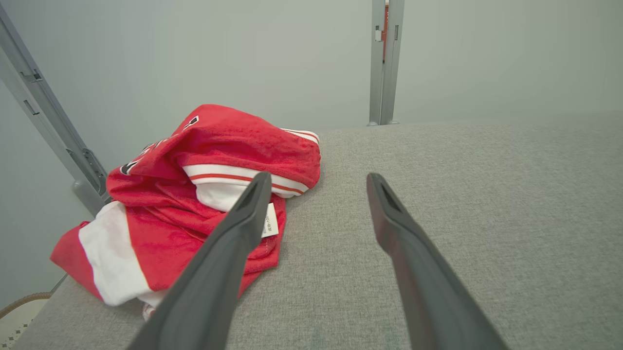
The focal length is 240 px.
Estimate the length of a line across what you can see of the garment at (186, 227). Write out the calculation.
Real size ≈ 18.0 cm
Endpoints: (133, 298), (267, 122)
Size in pixels = sqrt((267 - 133)^2 + (298 - 122)^2) = 221 px
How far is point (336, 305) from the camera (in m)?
0.177
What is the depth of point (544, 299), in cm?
16.1
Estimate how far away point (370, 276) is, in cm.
19.1
